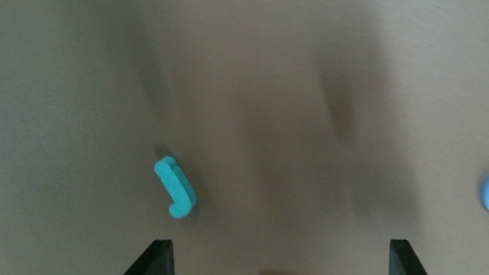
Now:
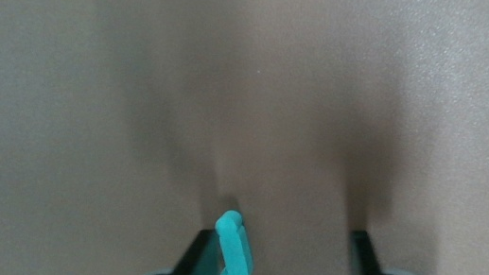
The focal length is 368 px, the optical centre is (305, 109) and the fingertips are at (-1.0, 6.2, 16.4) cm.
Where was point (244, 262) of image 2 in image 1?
[185, 192]
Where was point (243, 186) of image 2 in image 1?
[171, 134]
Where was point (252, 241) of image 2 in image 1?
[189, 174]
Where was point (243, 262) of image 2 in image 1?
[184, 192]
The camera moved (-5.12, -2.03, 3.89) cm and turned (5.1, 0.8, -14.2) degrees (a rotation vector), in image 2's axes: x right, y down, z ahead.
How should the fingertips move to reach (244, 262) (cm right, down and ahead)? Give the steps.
In image 1: (185, 192)
Lens distortion: small
With the camera's turn undone = (185, 192) rotated by (-5.1, -0.8, 14.2) degrees = (156, 194)
Shift in x = 156 − 244 = -88 px
Pixels from centre = 156 − 305 = -149 px
Depth = (focal length × move right − pixels from centre × move ahead) / shift = (368 × (-5.12) − (-149) × 3.89) / (-88) = (-1884.16 − (-579.61)) / (-88) = -1304.55 / (-88) = 14.8 cm
Right of the camera = (x − centre x) × depth / focal length = (244 − 305) × 14.8 / 368 = -2.5 cm
Down from the camera = (y − centre y) × depth / focal length = (262 − 109) × 14.8 / 368 = 6.2 cm
From the fingertips = (right, down, depth) − fingertips = (-2.5, 6.2, 14.8) − (-1.0, 6.2, 16.4) = (-1.5, 0.0, -1.6) cm
Would closing now pinch that exact spot? yes
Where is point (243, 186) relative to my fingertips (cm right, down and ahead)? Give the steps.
In image 1: (171, 134)
Lens distortion: small
With the camera's turn undone = (171, 134) rotated by (-5.1, -0.8, 14.2) degrees = (158, 132)
Shift in x = 158 − 243 = -85 px
Pixels from centre = 158 − 305 = -147 px
Depth = (focal length × move right − pixels from centre × move ahead) / shift = (368 × (-5.12) − (-147) × 3.89) / (-85) = (-1884.16 − (-571.83)) / (-85) = -1312.33 / (-85) = 15.4 cm
Right of the camera = (x − centre x) × depth / focal length = (243 − 305) × 15.4 / 368 = -2.6 cm
Down from the camera = (y − centre y) × depth / focal length = (186 − 109) × 15.4 / 368 = 3.2 cm
From the fingertips = (right, down, depth) − fingertips = (-2.6, 3.2, 15.4) − (-1.0, 6.2, 16.4) = (-1.6, -3.0, -1.0) cm
Would closing now pinch that exact spot? no
